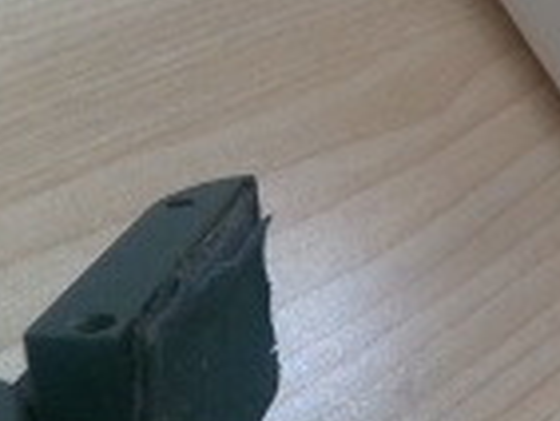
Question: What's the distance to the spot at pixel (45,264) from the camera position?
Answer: Somewhere near 16.0cm.

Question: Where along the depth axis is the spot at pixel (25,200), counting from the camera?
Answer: I'd say 16.5cm.

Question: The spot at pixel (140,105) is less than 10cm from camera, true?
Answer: no

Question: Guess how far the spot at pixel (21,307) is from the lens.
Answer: Its depth is about 15.6cm.

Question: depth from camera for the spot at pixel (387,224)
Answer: That's 16.9cm.

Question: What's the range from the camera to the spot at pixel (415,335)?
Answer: Looks like 15.8cm.

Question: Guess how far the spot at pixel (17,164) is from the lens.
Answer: I'd estimate 16.9cm.

